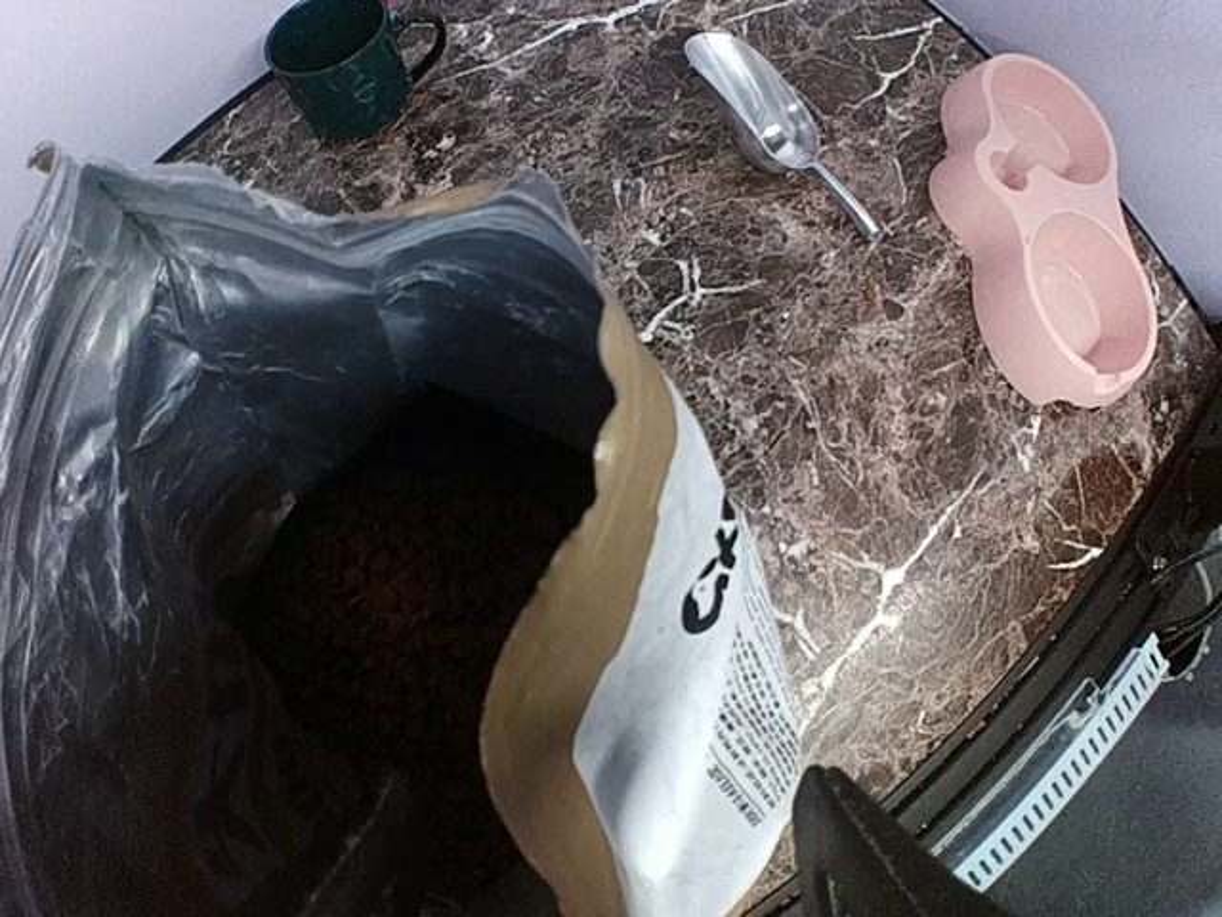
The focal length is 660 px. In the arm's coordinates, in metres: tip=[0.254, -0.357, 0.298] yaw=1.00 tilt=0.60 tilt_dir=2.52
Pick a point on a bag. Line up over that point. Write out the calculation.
Bag: pixel (210, 342)
Going straight down, the gripper lands at: (607, 778)
Offset right in the picture ≈ -0.086 m
Offset up in the picture ≈ 0.085 m
Picture right, in the arm's axes = (cos(yaw), sin(yaw)) = (cos(1.00), sin(1.00)) = (0.540, 0.841)
Picture up, in the arm's axes = (-sin(yaw), cos(yaw)) = (-0.841, 0.540)
Move = offset right × picture right + offset up × picture up = -0.086 × (0.540, 0.841) + 0.085 × (-0.841, 0.540) = (-0.118, -0.026) m
New position = tip + move = (0.254, -0.357) + (-0.118, -0.026) = (0.136, -0.383) m
Distance to move = √((-0.118)² + (-0.026)²) = 0.121 m
Lined up already (within 0.02 m)? 0.121 ≥ 0.02, so no
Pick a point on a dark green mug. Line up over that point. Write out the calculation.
Dark green mug: pixel (340, 75)
Going straight down, the gripper lands at: (607, 778)
Offset right in the picture ≈ -0.156 m
Offset up in the picture ≈ 0.343 m
Picture right, in the arm's axes = (cos(yaw), sin(yaw)) = (cos(1.00), sin(1.00)) = (0.540, 0.841)
Picture up, in the arm's axes = (-sin(yaw), cos(yaw)) = (-0.841, 0.540)
Move = offset right × picture right + offset up × picture up = -0.156 × (0.540, 0.841) + 0.343 × (-0.841, 0.540) = (-0.373, 0.054) m
New position = tip + move = (0.254, -0.357) + (-0.373, 0.054) = (-0.119, -0.303) m
Distance to move = √((-0.373)² + 0.054²) = 0.377 m
Lined up already (within 0.02 m)? 0.377 ≥ 0.02, so no
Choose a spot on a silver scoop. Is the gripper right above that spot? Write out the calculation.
Silver scoop: pixel (770, 119)
Going straight down, the gripper lands at: (607, 778)
Offset right in the picture ≈ 0.120 m
Offset up in the picture ≈ 0.323 m
Picture right, in the arm's axes = (cos(yaw), sin(yaw)) = (cos(1.00), sin(1.00)) = (0.540, 0.841)
Picture up, in the arm's axes = (-sin(yaw), cos(yaw)) = (-0.841, 0.540)
Move = offset right × picture right + offset up × picture up = 0.120 × (0.540, 0.841) + 0.323 × (-0.841, 0.540) = (-0.207, 0.275) m
New position = tip + move = (0.254, -0.357) + (-0.207, 0.275) = (0.047, -0.082) m
Distance to move = √((-0.207)² + 0.275²) = 0.344 m
Lined up (within 0.02 m)? 0.344 ≥ 0.02, so no
